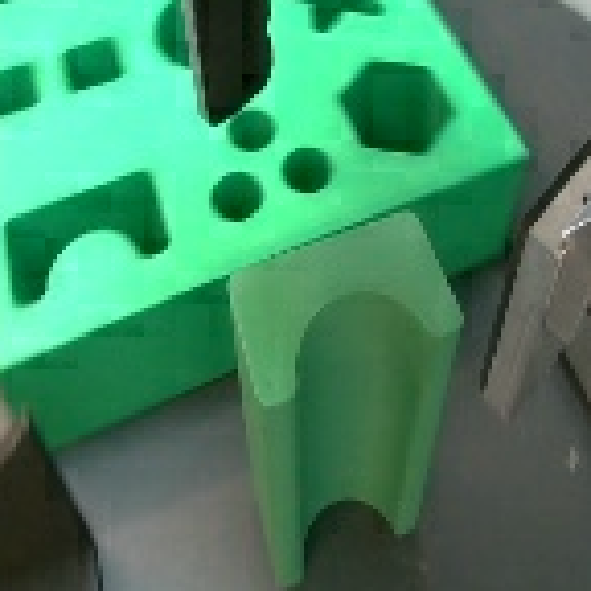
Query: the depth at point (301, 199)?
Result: 26.8 centimetres or so.
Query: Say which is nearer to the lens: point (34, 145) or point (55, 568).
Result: Looks like point (55, 568).
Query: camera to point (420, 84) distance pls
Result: The depth is 31.3 centimetres.
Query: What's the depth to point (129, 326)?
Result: Approximately 24.6 centimetres.
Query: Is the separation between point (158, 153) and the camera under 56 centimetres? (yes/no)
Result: Yes.
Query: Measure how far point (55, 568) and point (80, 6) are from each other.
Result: I get 21.3 centimetres.
